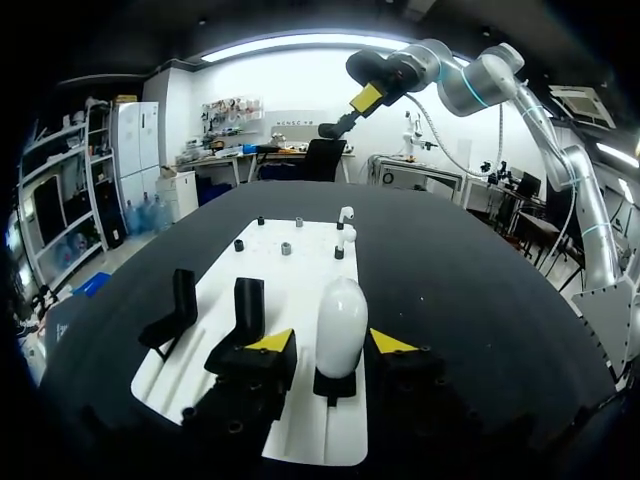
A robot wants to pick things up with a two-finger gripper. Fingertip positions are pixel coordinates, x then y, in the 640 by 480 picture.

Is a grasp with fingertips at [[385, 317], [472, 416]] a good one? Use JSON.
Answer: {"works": false, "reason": "misses"}

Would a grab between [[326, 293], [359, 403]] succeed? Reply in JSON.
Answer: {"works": true}

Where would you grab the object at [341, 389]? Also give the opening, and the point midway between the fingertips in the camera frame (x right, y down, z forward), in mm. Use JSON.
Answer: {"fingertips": [[295, 344], [380, 349]], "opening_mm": 45, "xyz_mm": [2, 50, 102]}

